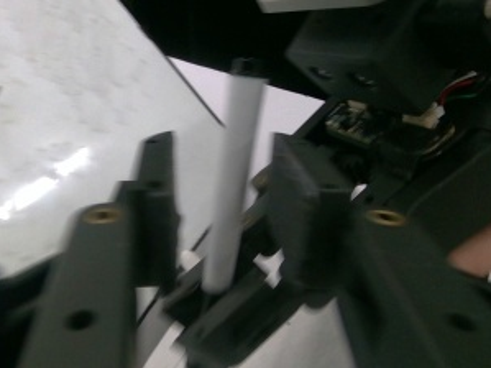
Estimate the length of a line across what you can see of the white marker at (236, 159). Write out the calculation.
Physical size ≈ 7.5 cm
Edge pixels: (218, 293), (250, 60)
Size in pixels = √((250 - 218)² + (293 - 60)²) = 235 px
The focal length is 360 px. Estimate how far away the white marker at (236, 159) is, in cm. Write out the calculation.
Distance = focal length · physical size / size in pixels = 360 · 7.5 / 235 = 11.5 cm
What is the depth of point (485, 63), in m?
0.09
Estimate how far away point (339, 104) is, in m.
0.14
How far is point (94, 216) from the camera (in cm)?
8.0
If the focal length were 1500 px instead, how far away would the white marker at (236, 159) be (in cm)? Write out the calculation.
Distance = focal length · physical size / size in pixels = 1500 · 7.5 / 235 = 47.9 cm
